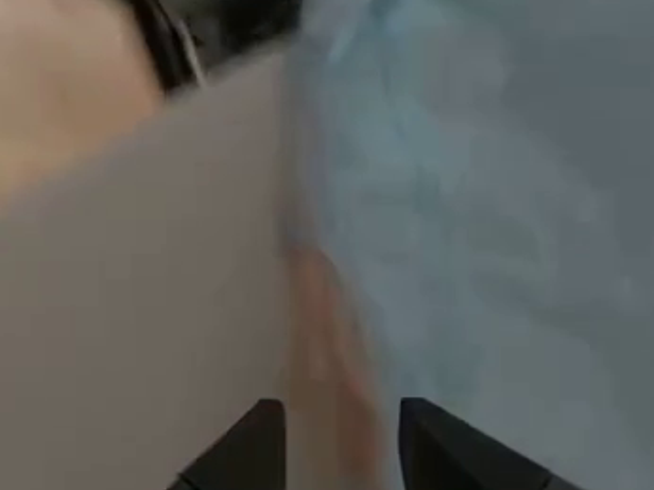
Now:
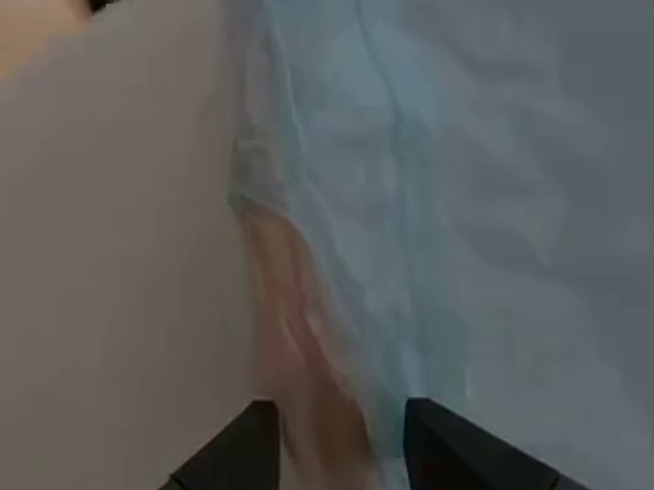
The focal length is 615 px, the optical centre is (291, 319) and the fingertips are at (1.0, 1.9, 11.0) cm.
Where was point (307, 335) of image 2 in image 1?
[336, 358]
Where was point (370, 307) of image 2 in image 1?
[391, 334]
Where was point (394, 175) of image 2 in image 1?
[417, 226]
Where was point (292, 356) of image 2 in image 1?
[323, 377]
